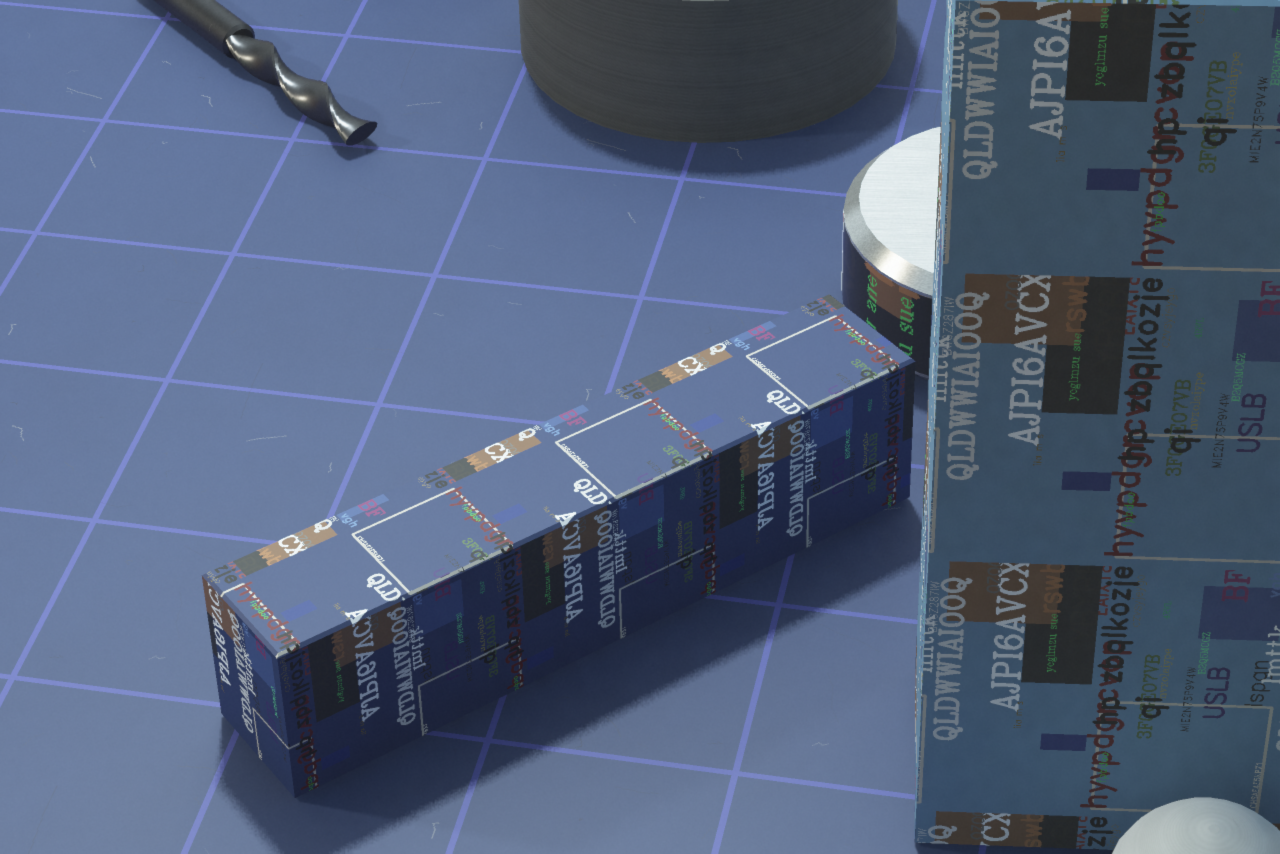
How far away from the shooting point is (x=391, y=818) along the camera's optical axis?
0.718 metres

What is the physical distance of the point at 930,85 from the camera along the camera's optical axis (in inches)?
37.38

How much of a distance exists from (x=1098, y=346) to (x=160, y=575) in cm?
27.1

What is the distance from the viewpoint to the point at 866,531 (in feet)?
2.597

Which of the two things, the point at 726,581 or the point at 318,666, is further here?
the point at 726,581

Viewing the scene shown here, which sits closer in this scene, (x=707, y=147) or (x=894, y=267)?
(x=894, y=267)

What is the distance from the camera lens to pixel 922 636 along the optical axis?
688 mm

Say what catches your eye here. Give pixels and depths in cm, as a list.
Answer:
- box (557, 541): 73.0 cm

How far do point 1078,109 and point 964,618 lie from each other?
0.128 meters

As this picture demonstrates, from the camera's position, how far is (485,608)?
727 millimetres

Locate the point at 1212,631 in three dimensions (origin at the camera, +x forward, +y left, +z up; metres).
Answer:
(0.662, -0.119, -0.043)

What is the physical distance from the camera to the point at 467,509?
732 millimetres

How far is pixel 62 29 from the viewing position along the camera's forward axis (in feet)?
3.229

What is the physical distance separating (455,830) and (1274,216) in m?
0.238

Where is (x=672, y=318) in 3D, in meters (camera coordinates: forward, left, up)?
(0.862, -0.009, 0.029)

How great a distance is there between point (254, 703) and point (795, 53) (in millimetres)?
291

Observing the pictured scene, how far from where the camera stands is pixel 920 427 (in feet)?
2.701

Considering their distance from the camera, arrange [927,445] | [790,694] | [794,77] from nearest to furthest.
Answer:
1. [927,445]
2. [790,694]
3. [794,77]
